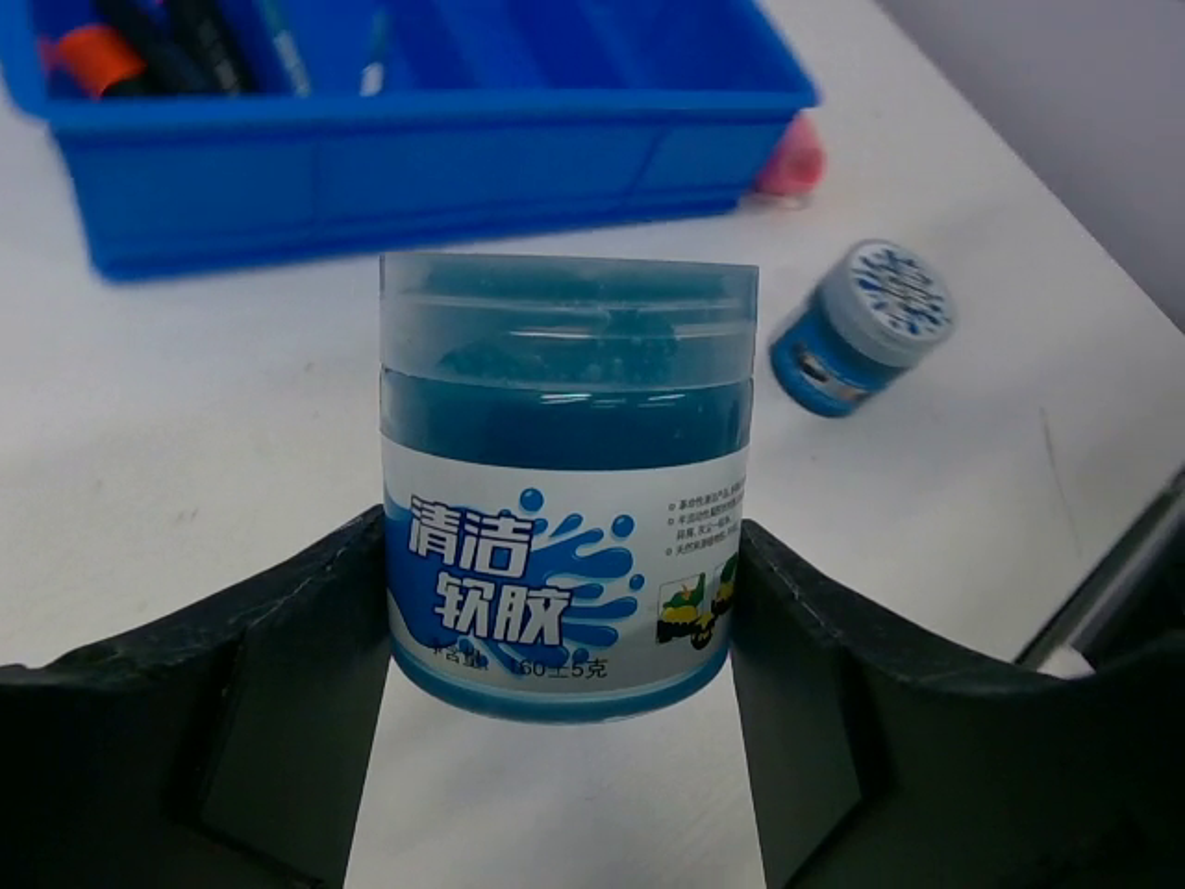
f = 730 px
**Compared to 0.11 m, is the jar at (569, 397) wider?**
No.

**How much distance separates the camera from the jar at (569, 397)? Round it. Tell me briefly.**
About 0.10 m.

